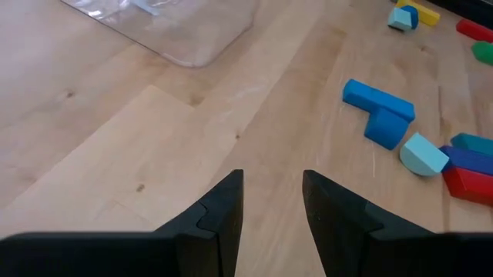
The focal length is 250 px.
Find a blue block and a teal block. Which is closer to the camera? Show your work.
Blue block: pixel (362, 95), depth ≈ 26.0 cm
Teal block: pixel (424, 158), depth ≈ 22.3 cm
Comparison: 22.3 < 26.0
Answer: teal block
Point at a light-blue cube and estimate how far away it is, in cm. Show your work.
Location: (401, 18)
Edge pixels: (390, 15), (411, 22)
Span in pixels = √((411 − 390)² + (22 − 15)²) = 22 px
Actual span ≈ 3.4 cm
Distance from the camera = focal length × actual span / span in pixels = 250 × 3.4 / 22 = 38.6 cm
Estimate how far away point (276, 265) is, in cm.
16.2
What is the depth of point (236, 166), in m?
0.196
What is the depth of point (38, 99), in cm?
18.9
